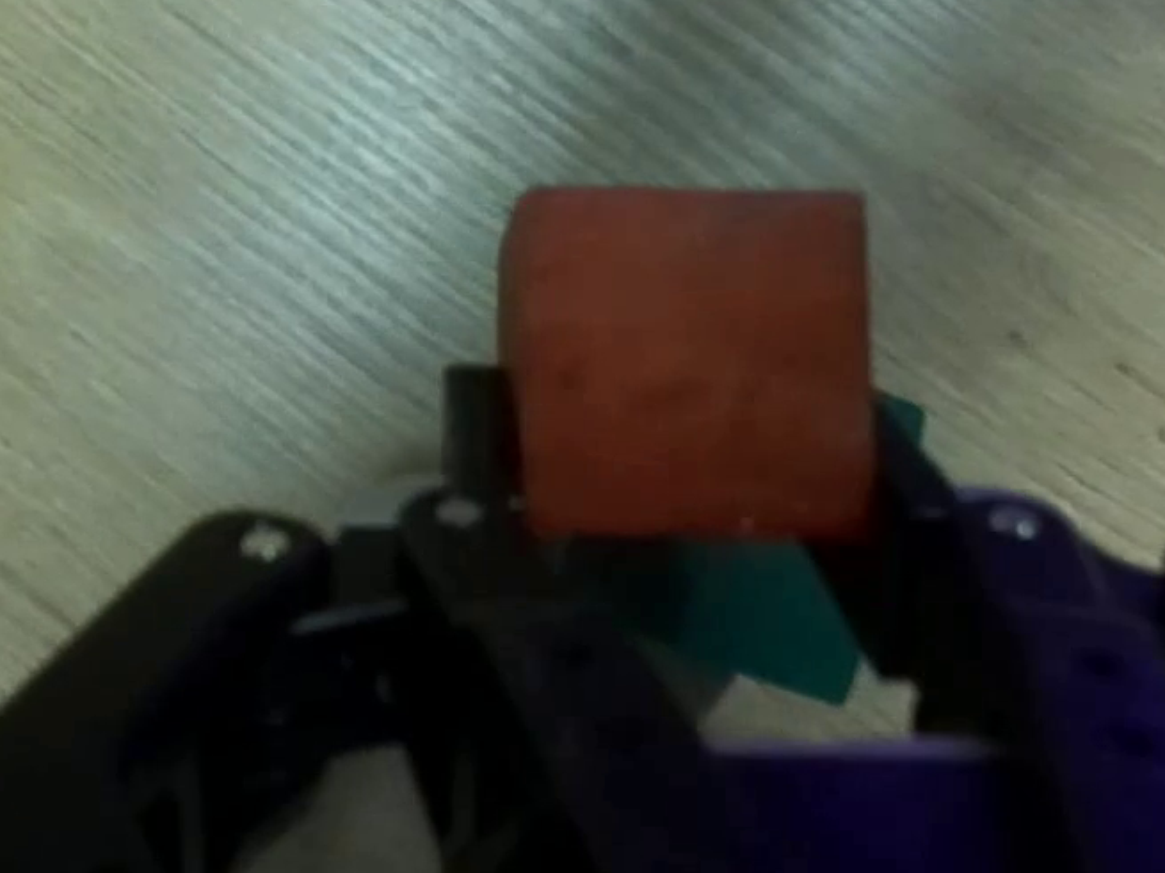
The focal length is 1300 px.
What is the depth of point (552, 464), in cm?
15.4
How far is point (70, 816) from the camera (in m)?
0.090
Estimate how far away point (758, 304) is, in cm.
15.7
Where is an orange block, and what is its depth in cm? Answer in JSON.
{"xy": [680, 312], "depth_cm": 15.8}
